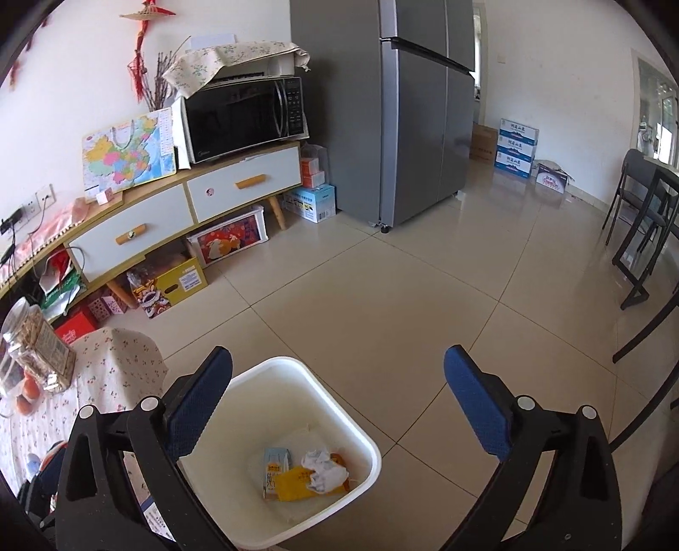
closest to cam between the spot at pixel (443, 199) and the spot at pixel (414, 338)?
The closer one is the spot at pixel (414, 338).
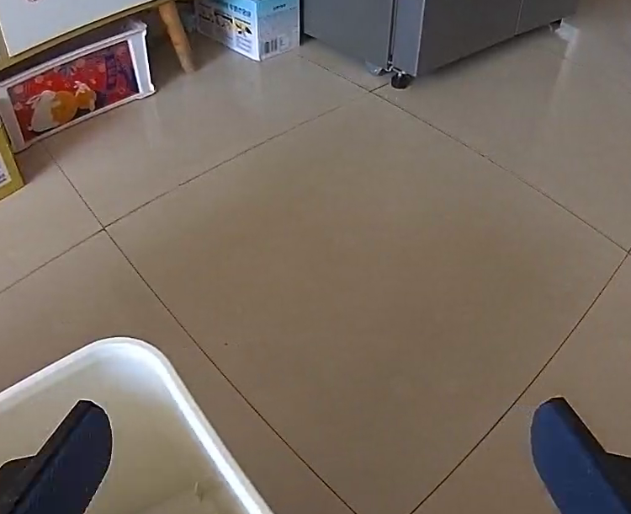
closest to cam between the spot at pixel (135, 440) and the spot at pixel (281, 287)?
The closer one is the spot at pixel (135, 440).
